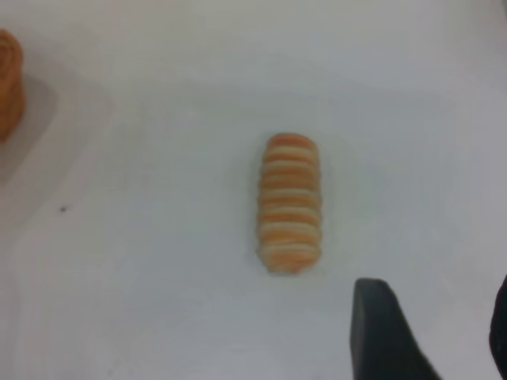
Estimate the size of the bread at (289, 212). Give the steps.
Real size ≈ 14.4 cm
Edges: (289, 133), (289, 273)
Apparent size = 273 - 133 = 140 px
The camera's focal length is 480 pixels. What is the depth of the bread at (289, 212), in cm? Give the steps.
Depth = focal length · real size / apparent size = 480 · 14.4 / 140 = 49.4 cm
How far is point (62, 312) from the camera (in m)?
0.456
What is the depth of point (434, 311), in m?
0.460
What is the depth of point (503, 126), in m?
0.545
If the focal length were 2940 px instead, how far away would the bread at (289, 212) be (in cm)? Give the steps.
Depth = focal length · real size / apparent size = 2940 · 14.4 / 140 = 302.4 cm
